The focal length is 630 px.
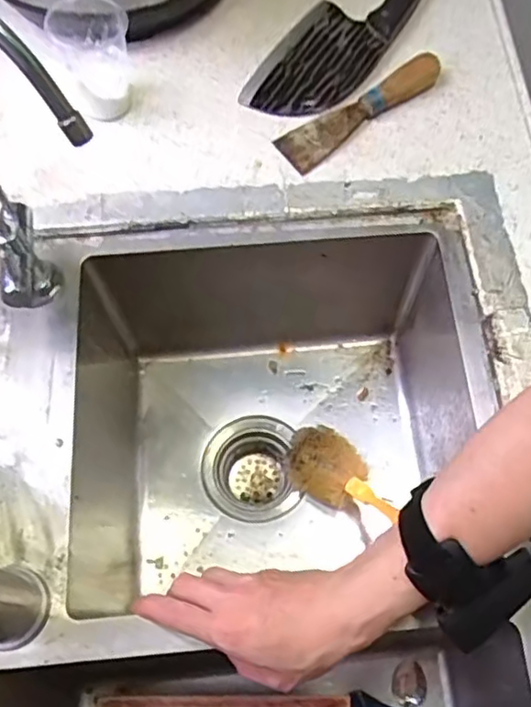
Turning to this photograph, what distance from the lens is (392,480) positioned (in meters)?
0.653

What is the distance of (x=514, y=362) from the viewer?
19.45 inches

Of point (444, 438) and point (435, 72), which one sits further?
point (435, 72)

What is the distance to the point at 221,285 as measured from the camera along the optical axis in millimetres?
617

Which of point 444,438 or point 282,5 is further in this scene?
point 282,5

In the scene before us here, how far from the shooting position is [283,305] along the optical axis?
2.173 ft

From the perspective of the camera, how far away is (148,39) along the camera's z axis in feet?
2.118

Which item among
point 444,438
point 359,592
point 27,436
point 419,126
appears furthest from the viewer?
point 419,126

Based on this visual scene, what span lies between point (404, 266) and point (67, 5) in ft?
1.251

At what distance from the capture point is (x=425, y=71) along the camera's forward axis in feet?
2.046

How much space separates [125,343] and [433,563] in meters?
0.429

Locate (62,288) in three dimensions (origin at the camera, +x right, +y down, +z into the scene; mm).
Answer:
(-170, -54, 547)

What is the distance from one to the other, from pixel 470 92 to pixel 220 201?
27.9 cm

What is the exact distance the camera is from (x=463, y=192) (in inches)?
22.70

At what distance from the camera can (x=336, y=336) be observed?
2.352 ft

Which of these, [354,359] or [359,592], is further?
[354,359]

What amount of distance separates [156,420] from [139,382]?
2.09 inches

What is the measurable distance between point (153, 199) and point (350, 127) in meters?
0.194

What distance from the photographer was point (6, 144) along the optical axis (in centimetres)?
61.1

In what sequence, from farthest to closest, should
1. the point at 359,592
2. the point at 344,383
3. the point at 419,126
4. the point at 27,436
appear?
the point at 344,383 → the point at 419,126 → the point at 27,436 → the point at 359,592

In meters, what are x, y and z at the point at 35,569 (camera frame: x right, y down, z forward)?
(-0.159, 0.150, 0.437)

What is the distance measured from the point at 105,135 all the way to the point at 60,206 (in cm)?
8.8

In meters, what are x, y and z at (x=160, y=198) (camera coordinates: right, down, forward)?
(-0.093, -0.136, 0.579)
